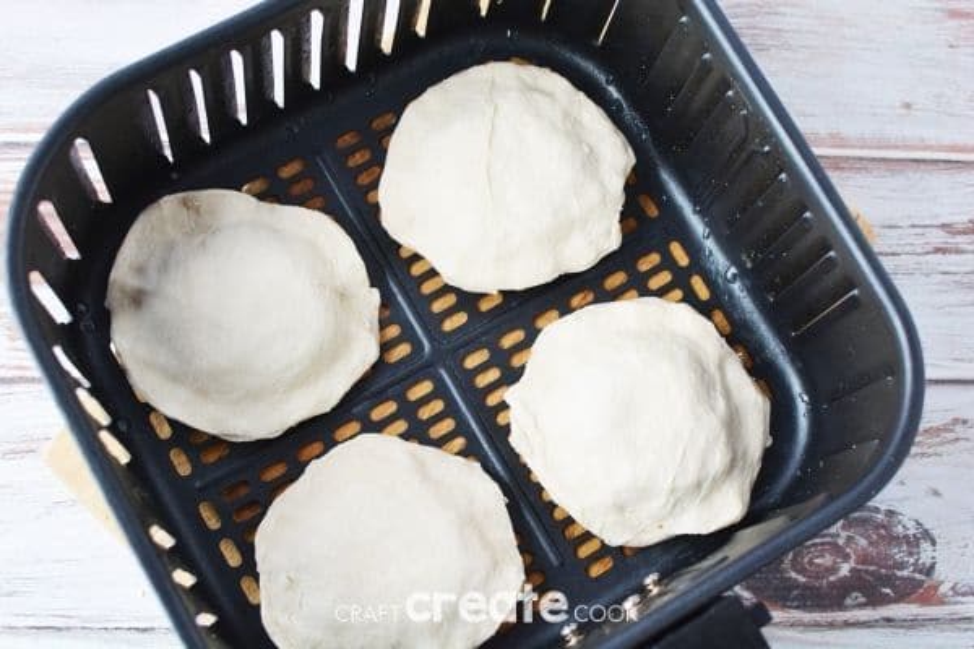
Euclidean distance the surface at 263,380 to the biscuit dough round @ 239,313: 2.3cm
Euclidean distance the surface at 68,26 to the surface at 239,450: 15.9cm
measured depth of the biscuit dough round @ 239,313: 54.5cm
